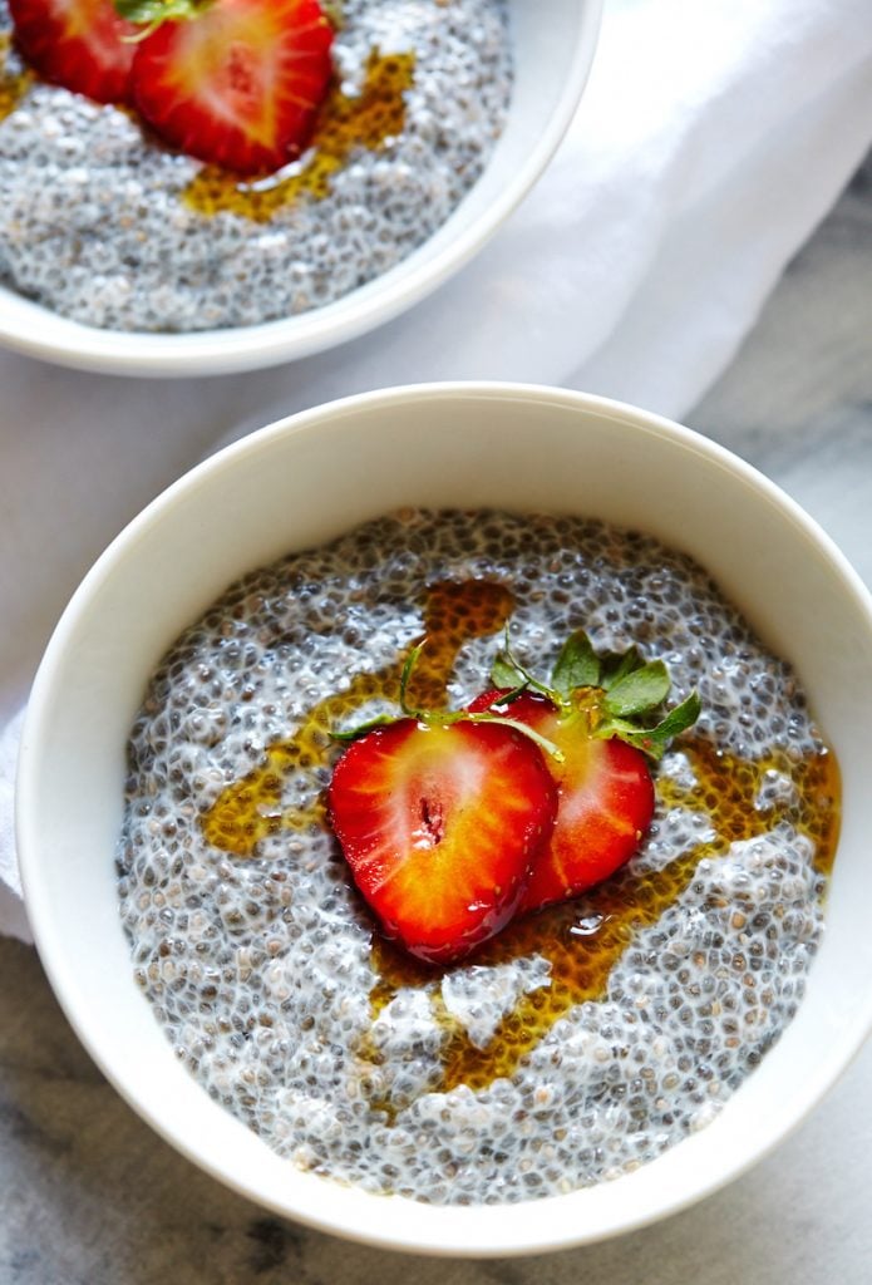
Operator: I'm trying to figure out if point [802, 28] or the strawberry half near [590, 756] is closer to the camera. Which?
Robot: the strawberry half near [590, 756]
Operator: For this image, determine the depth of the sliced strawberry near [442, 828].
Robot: about 37.7 cm
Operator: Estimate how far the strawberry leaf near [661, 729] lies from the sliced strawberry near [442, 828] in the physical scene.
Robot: about 3.5 cm
